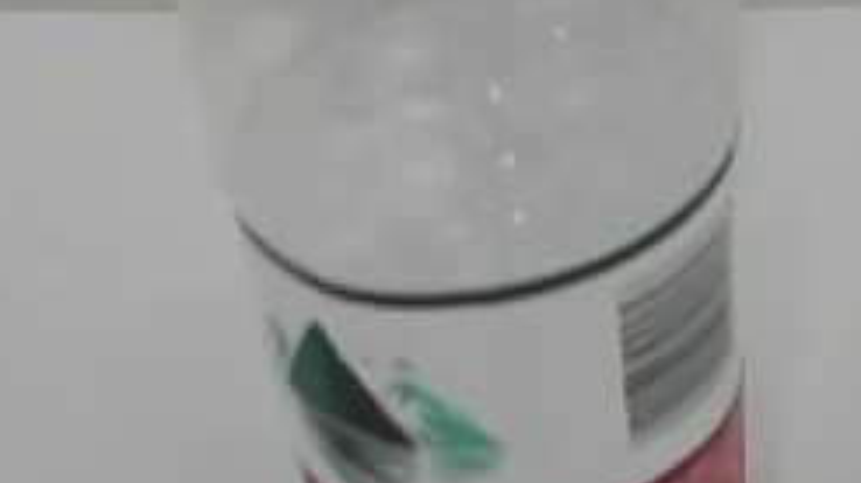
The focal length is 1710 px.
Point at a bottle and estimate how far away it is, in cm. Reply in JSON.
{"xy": [463, 1], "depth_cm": 17.6}
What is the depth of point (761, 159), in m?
0.39
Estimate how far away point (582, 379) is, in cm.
19.5
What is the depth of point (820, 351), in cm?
34.5
